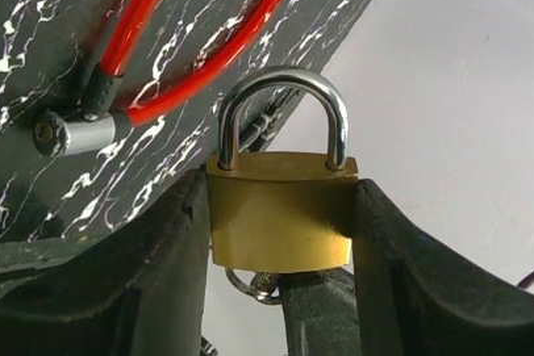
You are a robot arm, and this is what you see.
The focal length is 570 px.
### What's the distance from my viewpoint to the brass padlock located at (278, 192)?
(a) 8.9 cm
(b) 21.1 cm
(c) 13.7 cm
c

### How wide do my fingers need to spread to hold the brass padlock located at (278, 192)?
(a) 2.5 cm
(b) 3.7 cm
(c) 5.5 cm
b

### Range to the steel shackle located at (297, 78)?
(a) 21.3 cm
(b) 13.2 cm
b

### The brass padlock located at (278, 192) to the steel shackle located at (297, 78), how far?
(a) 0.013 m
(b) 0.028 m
b

